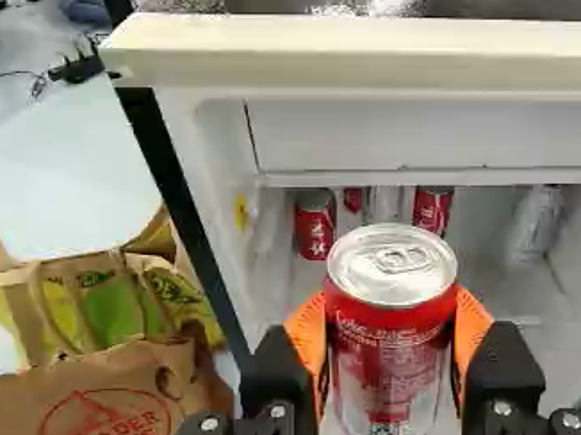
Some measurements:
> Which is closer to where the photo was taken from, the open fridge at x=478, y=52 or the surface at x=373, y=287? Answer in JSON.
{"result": "surface at x=373, y=287"}
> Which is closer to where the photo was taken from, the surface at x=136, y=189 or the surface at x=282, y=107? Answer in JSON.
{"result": "surface at x=282, y=107"}
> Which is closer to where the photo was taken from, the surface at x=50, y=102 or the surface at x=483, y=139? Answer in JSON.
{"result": "surface at x=483, y=139"}
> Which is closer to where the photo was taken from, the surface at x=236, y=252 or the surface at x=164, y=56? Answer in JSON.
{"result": "surface at x=164, y=56"}
